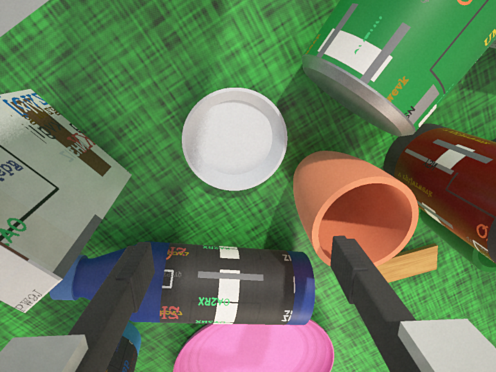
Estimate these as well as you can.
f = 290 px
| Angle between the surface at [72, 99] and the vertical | 90 deg |
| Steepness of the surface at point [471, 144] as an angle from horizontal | 90 deg |
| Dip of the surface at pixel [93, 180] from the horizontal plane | 90 deg |
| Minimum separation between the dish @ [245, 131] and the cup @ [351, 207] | 1.4 cm |
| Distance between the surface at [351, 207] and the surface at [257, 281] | 8.6 cm |
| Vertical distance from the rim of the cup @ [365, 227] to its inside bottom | 6.5 cm |
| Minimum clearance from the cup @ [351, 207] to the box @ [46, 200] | 10.9 cm |
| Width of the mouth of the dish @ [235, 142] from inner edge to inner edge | 6.6 cm |
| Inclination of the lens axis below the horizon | 65 deg |
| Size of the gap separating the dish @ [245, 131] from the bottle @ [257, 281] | 4.5 cm |
